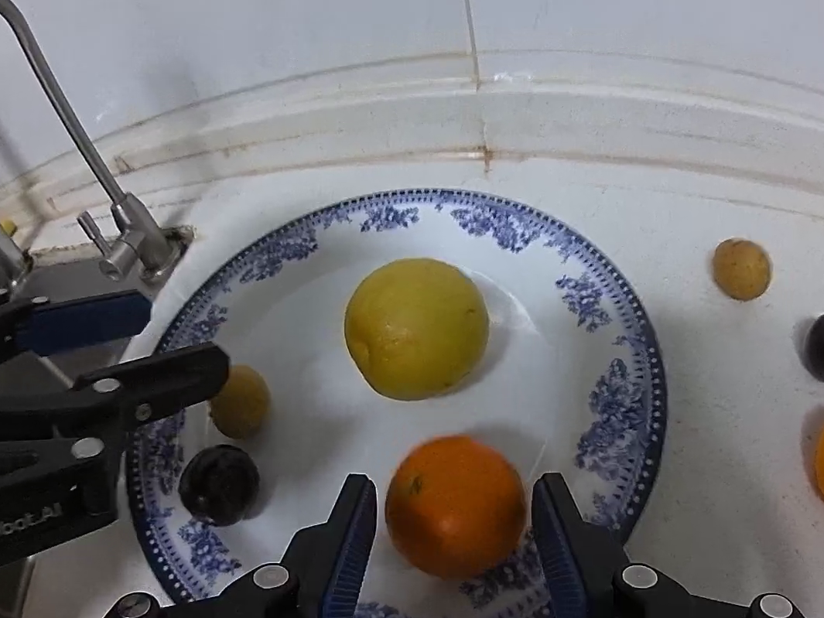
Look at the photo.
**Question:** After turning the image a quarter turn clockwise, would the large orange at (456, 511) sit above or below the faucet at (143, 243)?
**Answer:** below

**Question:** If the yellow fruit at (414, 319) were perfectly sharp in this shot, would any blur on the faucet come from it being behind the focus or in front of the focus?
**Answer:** behind the focus

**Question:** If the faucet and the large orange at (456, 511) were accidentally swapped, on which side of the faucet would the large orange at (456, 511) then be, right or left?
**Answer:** left

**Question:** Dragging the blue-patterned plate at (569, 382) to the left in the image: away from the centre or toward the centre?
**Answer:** toward the centre

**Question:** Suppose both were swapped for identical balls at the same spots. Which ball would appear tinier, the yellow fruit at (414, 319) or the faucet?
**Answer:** the faucet

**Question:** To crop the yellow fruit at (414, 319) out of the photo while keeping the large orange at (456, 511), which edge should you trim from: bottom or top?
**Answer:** top

